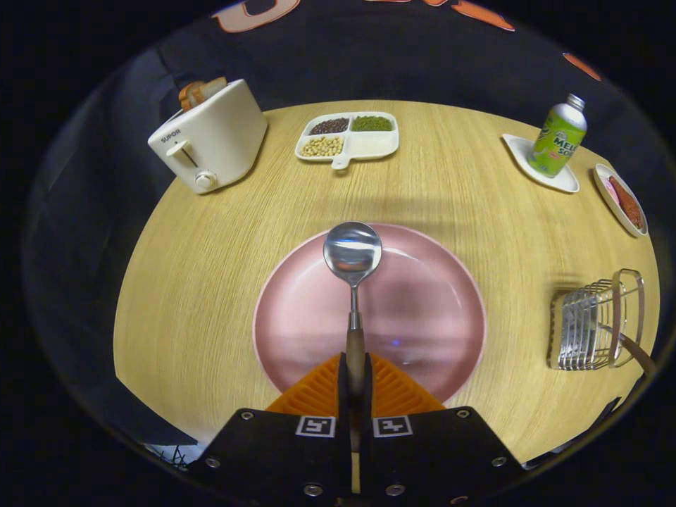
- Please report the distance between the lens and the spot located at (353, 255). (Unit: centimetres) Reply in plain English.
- It's about 17.1 centimeters away.
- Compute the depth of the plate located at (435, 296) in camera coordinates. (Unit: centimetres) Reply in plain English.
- 20.0 centimeters from the camera.
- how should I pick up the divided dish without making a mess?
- Keep it level so the beans don't spill.
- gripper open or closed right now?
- Closed, gripping a utensil handle.
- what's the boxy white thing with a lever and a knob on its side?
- It's a toaster with bread sticking out of the top.
